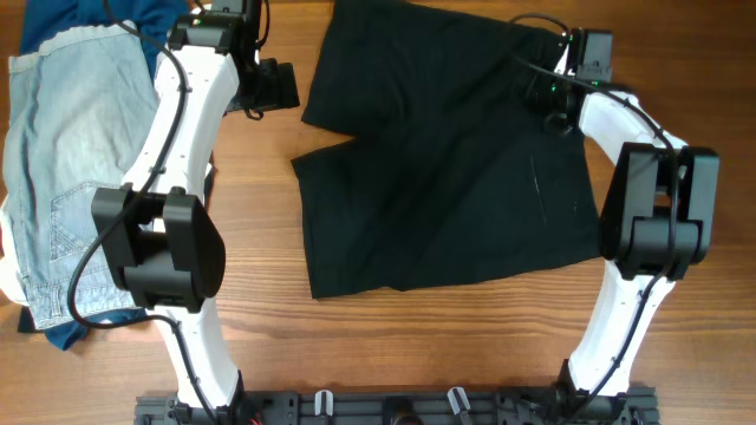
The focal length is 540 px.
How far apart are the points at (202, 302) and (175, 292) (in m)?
0.033
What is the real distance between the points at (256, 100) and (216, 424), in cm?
43.3
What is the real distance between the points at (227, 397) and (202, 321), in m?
0.149
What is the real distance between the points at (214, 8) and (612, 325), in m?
0.594
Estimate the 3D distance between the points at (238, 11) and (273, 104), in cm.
15.1
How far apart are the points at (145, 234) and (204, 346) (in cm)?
14.7
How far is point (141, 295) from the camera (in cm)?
52.8
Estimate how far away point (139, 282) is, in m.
0.516
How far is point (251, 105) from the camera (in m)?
0.759
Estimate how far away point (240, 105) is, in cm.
75.8
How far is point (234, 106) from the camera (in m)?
0.758
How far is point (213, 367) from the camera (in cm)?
62.8
